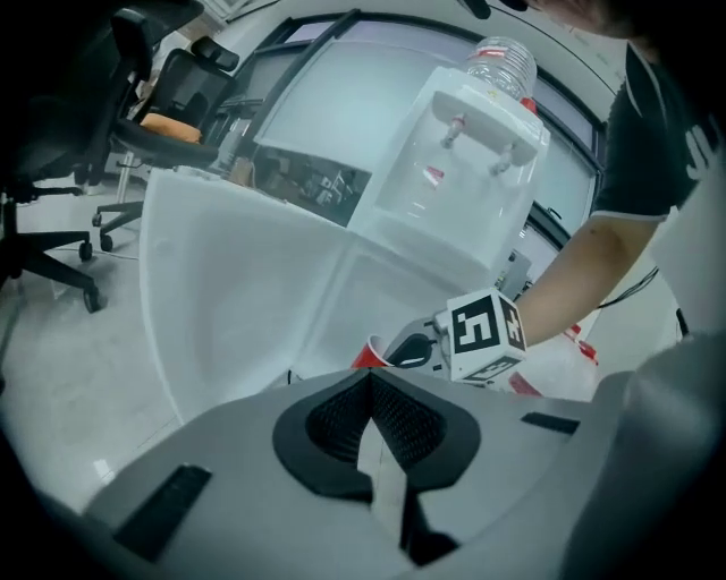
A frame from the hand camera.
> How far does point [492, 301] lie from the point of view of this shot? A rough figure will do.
~0.15 meters
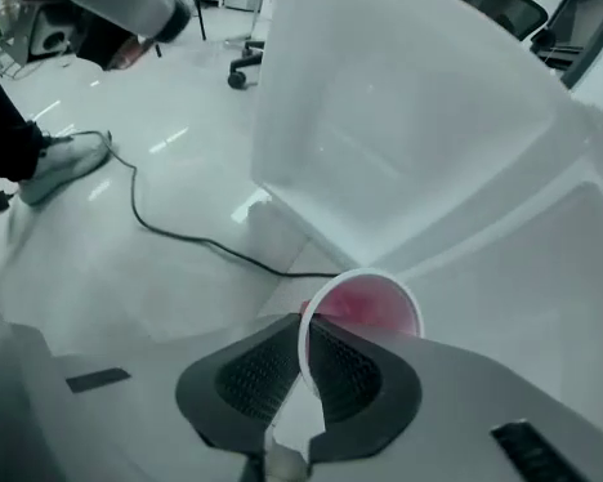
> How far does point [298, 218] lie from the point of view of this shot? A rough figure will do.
~0.38 meters
